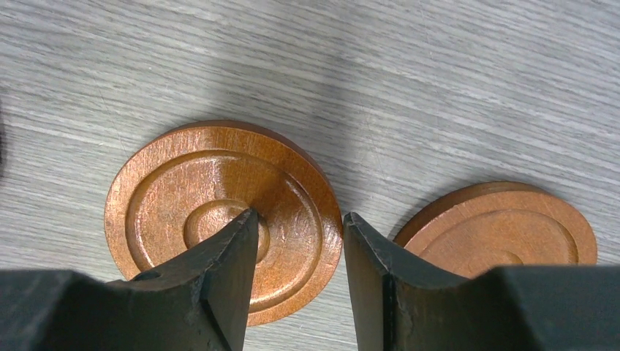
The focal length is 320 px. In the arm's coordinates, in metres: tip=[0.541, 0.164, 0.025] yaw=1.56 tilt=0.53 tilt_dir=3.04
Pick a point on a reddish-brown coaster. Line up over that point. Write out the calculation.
Reddish-brown coaster: at (218, 167)
Where the gripper would land: (299, 217)
Gap right in the picture ≈ -0.034 m
Gap up in the picture ≈ 0.026 m
Picture right, in the arm's axes = (cos(yaw), sin(yaw)) = (cos(1.56), sin(1.56)) = (0.011, 1.000)
Picture up, in the arm's axes = (-sin(yaw), cos(yaw)) = (-1.000, 0.011)
Move = gap right × picture right + gap up × picture up = -0.034 × (0.011, 1.000) + 0.026 × (-1.000, 0.011) = (-0.026, -0.034) m
New position = tip + move = (0.541, 0.164) + (-0.026, -0.034) = (0.515, 0.130) m
Distance to move = √((-0.026)² + (-0.034)²) = 0.043 m
Lined up before moving (within 0.02 m)? 0.043 ≥ 0.02, so no
